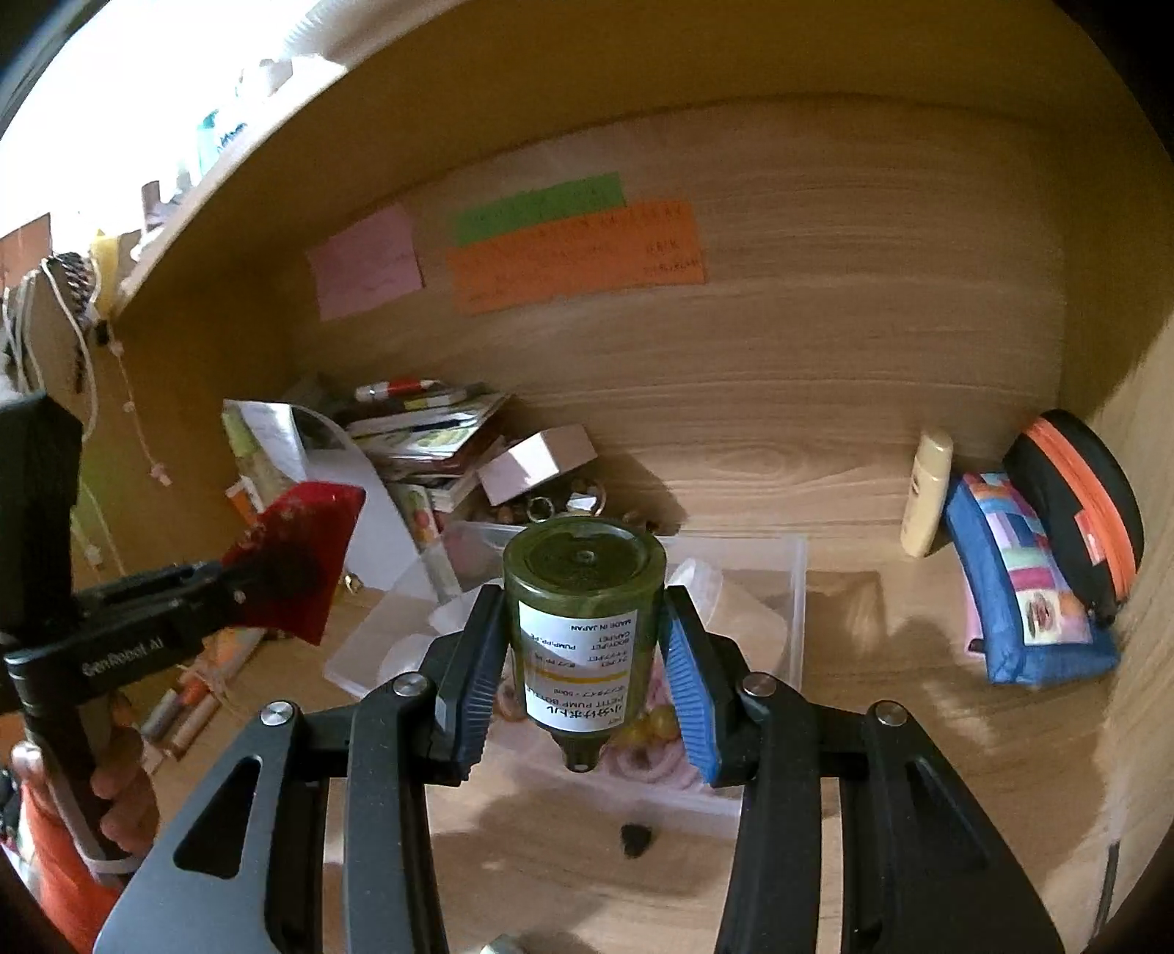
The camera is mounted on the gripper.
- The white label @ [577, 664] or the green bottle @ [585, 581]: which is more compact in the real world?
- The white label
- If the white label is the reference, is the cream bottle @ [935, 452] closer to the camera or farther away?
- Farther
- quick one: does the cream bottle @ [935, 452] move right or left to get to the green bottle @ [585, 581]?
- Left
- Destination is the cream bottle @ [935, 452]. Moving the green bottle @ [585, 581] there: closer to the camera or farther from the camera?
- Farther
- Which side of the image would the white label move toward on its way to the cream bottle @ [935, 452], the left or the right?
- Right
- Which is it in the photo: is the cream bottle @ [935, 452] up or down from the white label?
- Up
